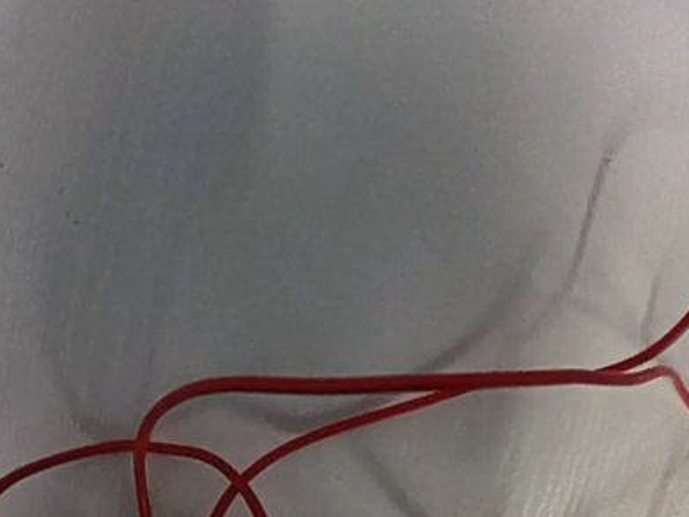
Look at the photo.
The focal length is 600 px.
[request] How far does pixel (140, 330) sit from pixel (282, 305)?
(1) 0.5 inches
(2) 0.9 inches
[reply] (2) 0.9 inches
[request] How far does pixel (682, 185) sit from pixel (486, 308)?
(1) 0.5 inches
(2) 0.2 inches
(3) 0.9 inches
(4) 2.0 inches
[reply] (4) 2.0 inches
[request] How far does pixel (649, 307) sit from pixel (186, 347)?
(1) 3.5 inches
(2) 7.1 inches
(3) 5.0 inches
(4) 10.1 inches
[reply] (1) 3.5 inches
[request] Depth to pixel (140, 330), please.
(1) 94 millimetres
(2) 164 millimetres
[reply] (1) 94 millimetres
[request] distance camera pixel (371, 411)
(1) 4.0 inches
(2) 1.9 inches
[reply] (1) 4.0 inches
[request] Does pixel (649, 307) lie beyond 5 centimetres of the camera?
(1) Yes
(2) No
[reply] (1) Yes
